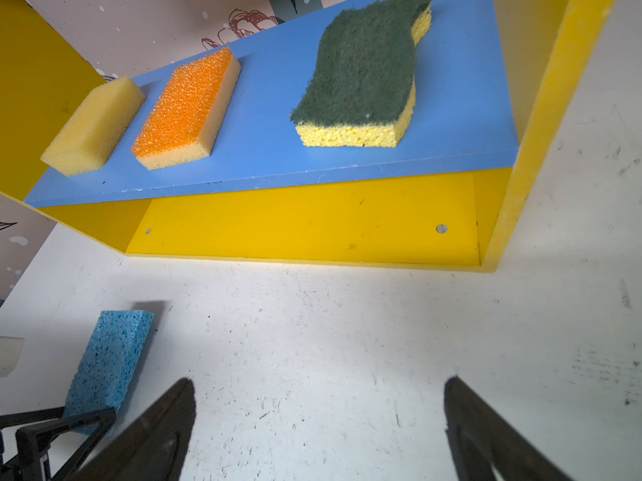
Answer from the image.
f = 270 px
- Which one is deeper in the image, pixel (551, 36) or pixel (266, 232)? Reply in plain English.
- I'd go with pixel (266, 232).
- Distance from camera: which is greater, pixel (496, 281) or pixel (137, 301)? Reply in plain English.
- Pixel (137, 301) is further away.
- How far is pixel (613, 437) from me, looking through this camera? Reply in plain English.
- 0.176 m or so.
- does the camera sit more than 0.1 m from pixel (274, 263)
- yes
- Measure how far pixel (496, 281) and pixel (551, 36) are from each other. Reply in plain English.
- About 0.191 m, straight-line.
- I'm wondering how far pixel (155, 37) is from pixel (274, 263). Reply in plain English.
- Roughly 0.533 m.
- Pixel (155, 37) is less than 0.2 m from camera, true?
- no
